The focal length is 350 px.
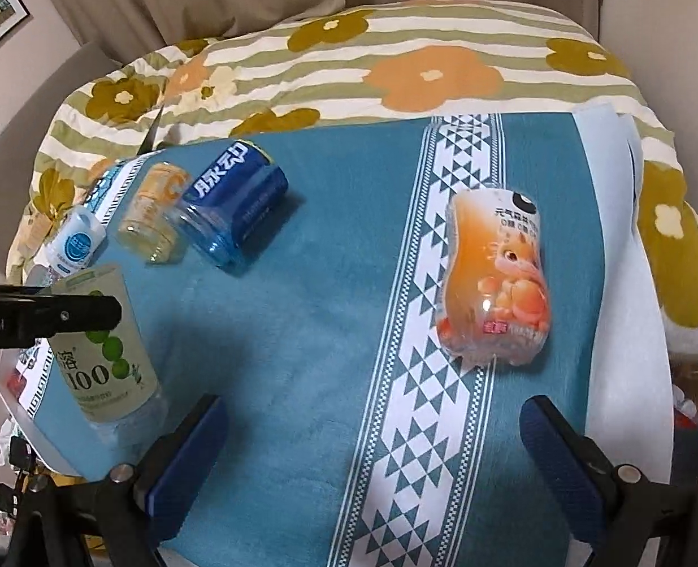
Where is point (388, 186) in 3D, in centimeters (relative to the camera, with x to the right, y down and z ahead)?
(3.1, -7.7, 26.6)

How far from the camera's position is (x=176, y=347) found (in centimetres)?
25.2

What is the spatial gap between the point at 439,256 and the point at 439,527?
169 mm

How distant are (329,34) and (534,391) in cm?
102.7

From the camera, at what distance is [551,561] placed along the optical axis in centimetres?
11.9

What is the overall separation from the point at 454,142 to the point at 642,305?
20.5cm

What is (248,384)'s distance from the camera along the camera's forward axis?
221 mm

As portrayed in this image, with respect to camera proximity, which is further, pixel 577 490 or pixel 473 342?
pixel 473 342

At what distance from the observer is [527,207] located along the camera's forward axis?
0.545 ft

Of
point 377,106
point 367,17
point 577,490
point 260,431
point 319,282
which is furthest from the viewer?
point 367,17

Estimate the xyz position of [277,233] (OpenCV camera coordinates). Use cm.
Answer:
(-5.8, -4.1, 27.5)

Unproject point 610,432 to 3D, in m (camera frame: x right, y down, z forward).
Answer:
(0.114, 0.064, 0.110)

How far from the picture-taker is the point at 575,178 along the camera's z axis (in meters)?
0.222

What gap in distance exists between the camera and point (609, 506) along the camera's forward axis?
4.8 cm

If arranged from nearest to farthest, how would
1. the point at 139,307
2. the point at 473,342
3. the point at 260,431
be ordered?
the point at 473,342
the point at 260,431
the point at 139,307

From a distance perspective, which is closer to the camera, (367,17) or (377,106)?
(377,106)

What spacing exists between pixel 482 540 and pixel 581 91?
2.371 ft

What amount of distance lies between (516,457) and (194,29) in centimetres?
179.9

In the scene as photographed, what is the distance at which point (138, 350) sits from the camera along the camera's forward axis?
0.181 m

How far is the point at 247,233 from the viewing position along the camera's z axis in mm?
262

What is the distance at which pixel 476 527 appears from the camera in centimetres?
14.4

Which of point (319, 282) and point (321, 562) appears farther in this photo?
point (319, 282)

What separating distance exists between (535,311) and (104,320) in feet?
0.711
